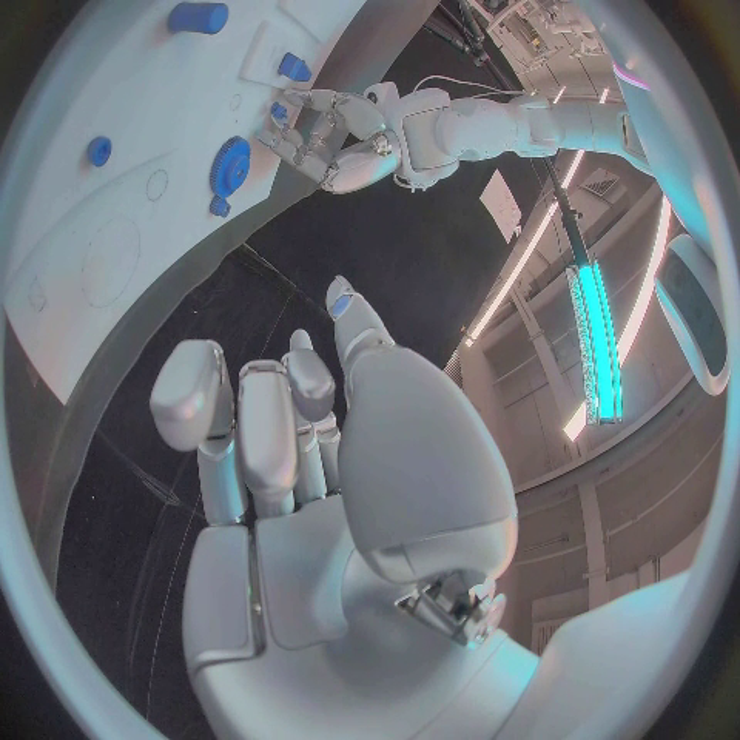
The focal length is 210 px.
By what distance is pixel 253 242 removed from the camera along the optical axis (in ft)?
2.493

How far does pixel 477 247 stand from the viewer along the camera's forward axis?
35.92 inches

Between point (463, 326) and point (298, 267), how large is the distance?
0.900 metres

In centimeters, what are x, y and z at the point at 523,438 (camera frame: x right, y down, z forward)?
(191.1, 66.2, 197.8)

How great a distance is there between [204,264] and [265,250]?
25.85 inches

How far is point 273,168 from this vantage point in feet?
0.876

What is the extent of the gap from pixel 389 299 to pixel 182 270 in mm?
879

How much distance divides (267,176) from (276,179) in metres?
0.047

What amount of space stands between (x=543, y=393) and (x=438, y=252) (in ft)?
6.950

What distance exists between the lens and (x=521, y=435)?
2004 mm

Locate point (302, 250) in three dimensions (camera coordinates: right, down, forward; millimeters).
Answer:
(-259, -413, 823)

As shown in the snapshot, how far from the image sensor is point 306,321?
93.2 cm

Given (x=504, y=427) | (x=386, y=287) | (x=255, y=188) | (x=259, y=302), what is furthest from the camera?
(x=504, y=427)

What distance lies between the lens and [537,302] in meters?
2.117

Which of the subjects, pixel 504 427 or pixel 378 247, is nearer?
pixel 378 247

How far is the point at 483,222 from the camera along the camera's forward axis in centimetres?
86.1

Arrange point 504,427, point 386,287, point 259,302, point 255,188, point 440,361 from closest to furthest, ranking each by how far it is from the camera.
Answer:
point 255,188
point 259,302
point 386,287
point 440,361
point 504,427

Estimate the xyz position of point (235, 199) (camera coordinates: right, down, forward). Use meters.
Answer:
(-0.182, -0.194, 0.224)

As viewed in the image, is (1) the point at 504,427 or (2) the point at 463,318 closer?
(2) the point at 463,318

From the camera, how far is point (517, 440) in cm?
204.3

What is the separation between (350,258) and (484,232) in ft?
2.340

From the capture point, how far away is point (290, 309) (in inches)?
35.94
